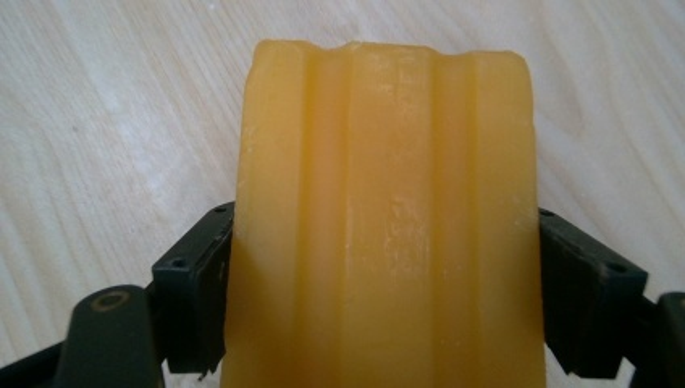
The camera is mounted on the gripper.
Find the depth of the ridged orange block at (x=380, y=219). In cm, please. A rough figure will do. Roughly 8cm from the viewpoint.
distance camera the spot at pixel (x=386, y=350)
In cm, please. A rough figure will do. 7cm, roughly.
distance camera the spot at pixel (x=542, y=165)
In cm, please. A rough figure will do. I'd say 12cm.
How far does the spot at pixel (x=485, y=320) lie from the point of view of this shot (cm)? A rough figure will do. Estimated at 7cm.
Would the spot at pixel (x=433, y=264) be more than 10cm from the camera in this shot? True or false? false
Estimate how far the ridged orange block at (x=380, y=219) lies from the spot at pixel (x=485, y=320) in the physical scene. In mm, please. ~31mm
